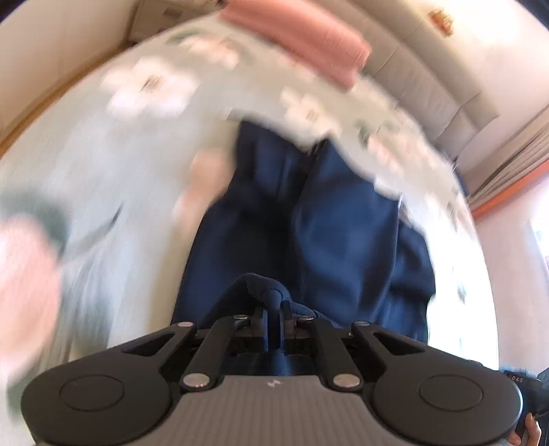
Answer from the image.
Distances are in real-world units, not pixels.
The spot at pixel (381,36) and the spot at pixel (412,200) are 1092mm apart.
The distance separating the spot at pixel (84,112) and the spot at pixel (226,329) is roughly 402mm.
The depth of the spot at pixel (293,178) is 416mm.
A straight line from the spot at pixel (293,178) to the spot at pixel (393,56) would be 1377mm long.
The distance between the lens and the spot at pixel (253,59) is 646mm.
